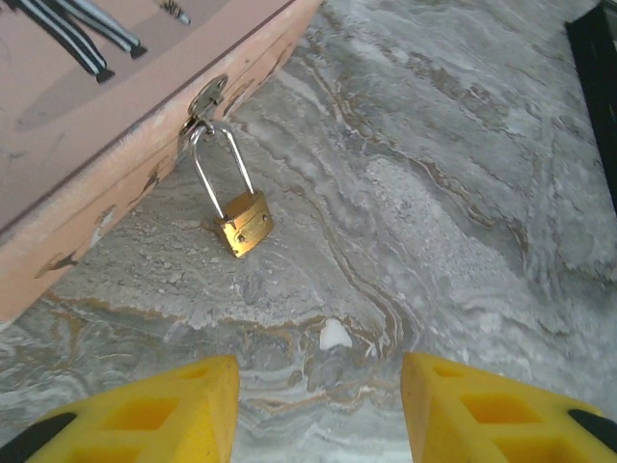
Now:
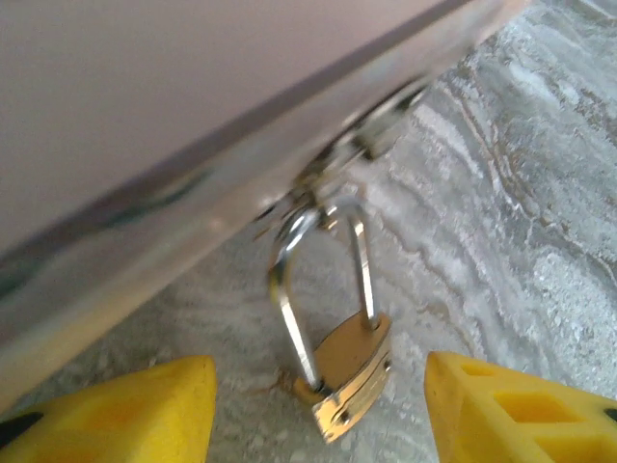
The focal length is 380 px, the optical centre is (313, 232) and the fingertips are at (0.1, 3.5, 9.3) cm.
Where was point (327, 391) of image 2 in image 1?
[227, 219]
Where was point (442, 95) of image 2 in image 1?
[299, 66]
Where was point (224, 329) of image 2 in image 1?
[169, 199]
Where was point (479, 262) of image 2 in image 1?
[326, 164]
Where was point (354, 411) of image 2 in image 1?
[247, 237]
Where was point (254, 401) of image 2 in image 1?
[188, 233]
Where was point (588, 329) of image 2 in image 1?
[407, 203]
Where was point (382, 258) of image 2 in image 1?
[259, 162]
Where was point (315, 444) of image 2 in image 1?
[224, 254]
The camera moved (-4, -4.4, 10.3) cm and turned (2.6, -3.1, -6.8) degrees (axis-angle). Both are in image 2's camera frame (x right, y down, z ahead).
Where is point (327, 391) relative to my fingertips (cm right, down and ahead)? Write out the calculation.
Match in image 1: (227, 219)
Lens distortion: small
With the camera's turn undone = (227, 219) rotated by (-2.6, 3.1, 6.8) degrees = (250, 227)
Parallax in y = 227 − 391 = -164 px
Pixels from centre = 227 − 232 = -5 px
Depth = (focal length × move down − pixels from centre × move ahead) ÷ parallax = (380 × (-4.4) − (-5) × 10.3) ÷ (-164) = (-1672 − (-51.5)) ÷ (-164) = -1620.5 ÷ (-164) = 9.9 cm
Right of the camera = (x − centre x) × depth ÷ focal length = (327 − 313) × 9.9 ÷ 380 = 0.4 cm
Down from the camera = (y − centre y) × depth ÷ focal length = (391 − 232) × 9.9 ÷ 380 = 4.1 cm
From the fingertips = (right, down, depth) − fingertips = (0.4, 4.1, 9.9) − (0.1, 3.5, 9.3) = (0.3, 0.6, 0.6) cm
Is that point where the fingertips would close? yes
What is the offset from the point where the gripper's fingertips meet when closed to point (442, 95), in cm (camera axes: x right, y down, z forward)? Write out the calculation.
Match in image 1: (299, 66)
Lens distortion: small
With the camera's turn undone = (299, 66) rotated by (-2.6, 3.1, 6.8) degrees = (338, 87)
Parallax in x = 338 − 442 = -104 px
Pixels from centre = 338 − 313 = 25 px
Depth = (focal length × move right − pixels from centre × move ahead) ÷ parallax = (380 × (-4) − 25 × 10.3) ÷ (-104) = (-1520 − 257.5) ÷ (-104) = -1777.5 ÷ (-104) = 17.1 cm
Right of the camera = (x − centre x) × depth ÷ focal length = (442 − 313) × 17.1 ÷ 380 = 5.8 cm
Down from the camera = (y − centre y) × depth ÷ focal length = (95 − 232) × 17.1 ÷ 380 = -6.2 cm
From the fingertips = (right, down, depth) − fingertips = (5.8, -6.2, 17.1) − (0.1, 3.5, 9.3) = (5.7, -9.7, 7.8) cm
Is that point where the fingertips would close? no
